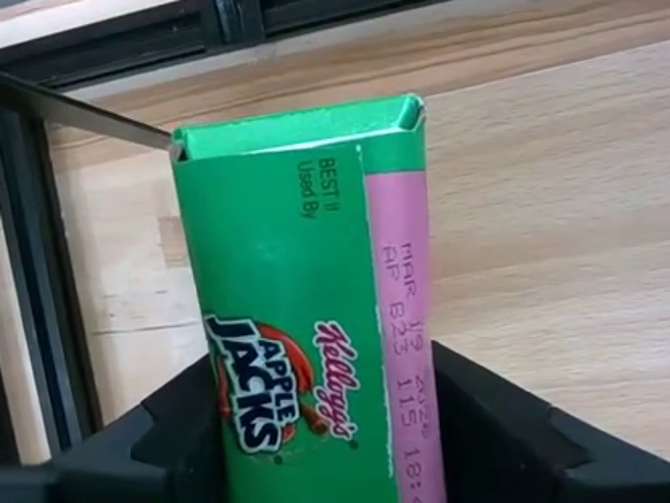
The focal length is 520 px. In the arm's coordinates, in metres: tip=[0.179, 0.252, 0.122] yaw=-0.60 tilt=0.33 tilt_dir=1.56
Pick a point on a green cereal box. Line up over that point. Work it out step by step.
Green cereal box: at (301, 302)
Spot straight below the gripper: (336, 365)
Offset right in the image ≈ -0.002 m
Offset up in the image ≈ 0.018 m
Image right, in the arm's axes = (cos(yaw), sin(yaw)) = (cos(-0.60), sin(-0.60)) = (0.825, -0.565)
Image up, in the arm's axes = (-sin(yaw), cos(yaw)) = (0.565, 0.825)
Move = offset right × image right + offset up × image up = -0.002 × (0.825, -0.565) + 0.018 × (0.565, 0.825) = (0.009, 0.016) m
New position = tip + move = (0.179, 0.252) + (0.009, 0.016) = (0.188, 0.268) m
Length of the move = √(0.009² + 0.016²) = 0.018 m
Lined up before the move (within 0.02 m)? 0.018 < 0.02, so yes
